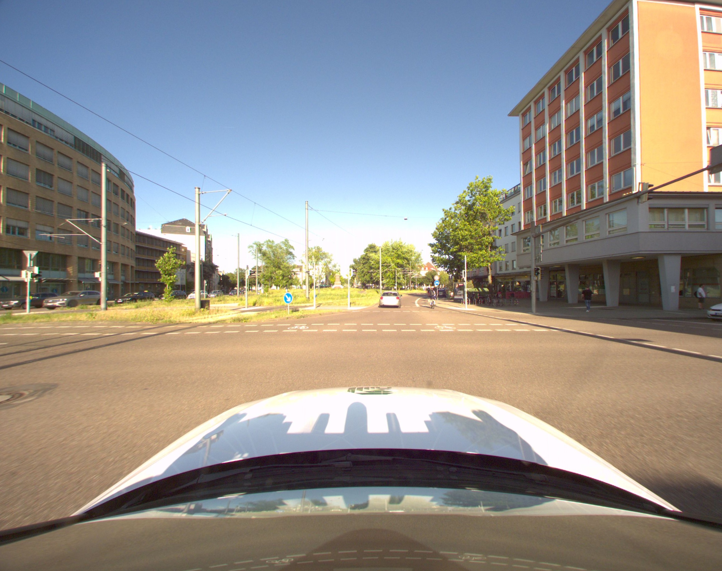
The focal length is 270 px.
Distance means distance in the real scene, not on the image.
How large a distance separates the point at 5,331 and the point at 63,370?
9424 mm

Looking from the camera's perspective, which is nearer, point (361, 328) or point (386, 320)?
point (361, 328)

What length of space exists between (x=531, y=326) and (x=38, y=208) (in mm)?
55861

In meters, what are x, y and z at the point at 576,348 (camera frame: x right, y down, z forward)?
(5.20, 1.56, 6.68)

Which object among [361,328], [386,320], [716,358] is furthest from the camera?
[386,320]

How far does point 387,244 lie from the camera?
7926cm

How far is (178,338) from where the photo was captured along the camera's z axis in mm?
8673

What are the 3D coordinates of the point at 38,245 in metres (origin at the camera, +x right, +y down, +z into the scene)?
(-42.17, -4.88, 34.77)

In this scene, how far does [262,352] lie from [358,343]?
7.93ft

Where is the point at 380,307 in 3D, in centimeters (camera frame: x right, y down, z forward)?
(117, 190, 2203)

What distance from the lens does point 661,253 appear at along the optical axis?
19.2 metres

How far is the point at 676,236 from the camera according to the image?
18.8 meters

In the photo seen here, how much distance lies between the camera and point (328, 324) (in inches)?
436

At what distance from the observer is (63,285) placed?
3897 cm

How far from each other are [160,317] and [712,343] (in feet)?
67.7

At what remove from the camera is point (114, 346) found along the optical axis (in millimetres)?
7428

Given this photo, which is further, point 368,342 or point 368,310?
point 368,310

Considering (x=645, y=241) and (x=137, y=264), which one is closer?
(x=645, y=241)

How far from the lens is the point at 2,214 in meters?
31.2

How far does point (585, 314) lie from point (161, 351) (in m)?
21.7

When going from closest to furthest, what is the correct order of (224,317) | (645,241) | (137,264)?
(224,317), (645,241), (137,264)

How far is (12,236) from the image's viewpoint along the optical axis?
32.2m

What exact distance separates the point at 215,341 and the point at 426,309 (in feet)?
54.5
